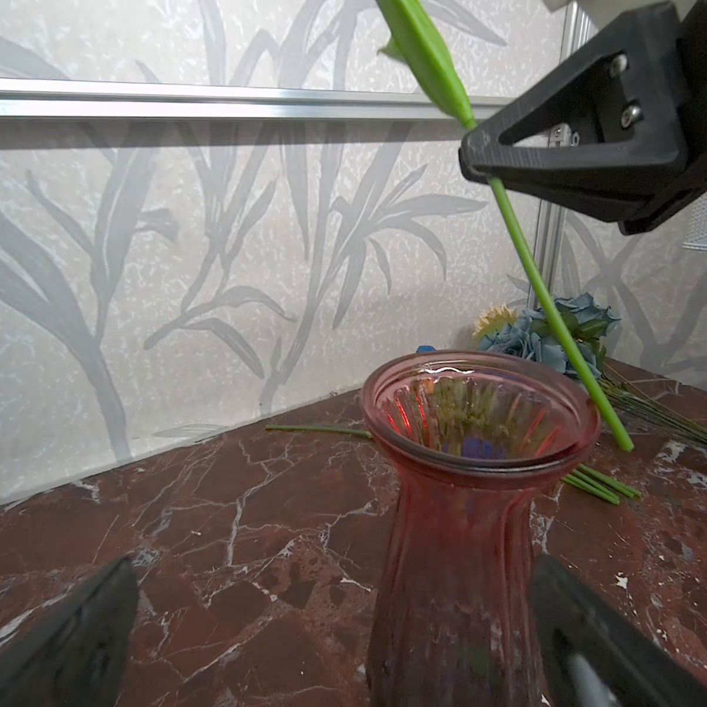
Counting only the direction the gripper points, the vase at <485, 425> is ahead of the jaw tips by 11.0 centimetres.
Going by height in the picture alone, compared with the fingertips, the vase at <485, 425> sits higher.
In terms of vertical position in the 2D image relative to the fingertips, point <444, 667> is further down.
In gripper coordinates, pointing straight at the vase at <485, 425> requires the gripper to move down.
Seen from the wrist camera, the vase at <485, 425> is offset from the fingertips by 8.2 centimetres right.
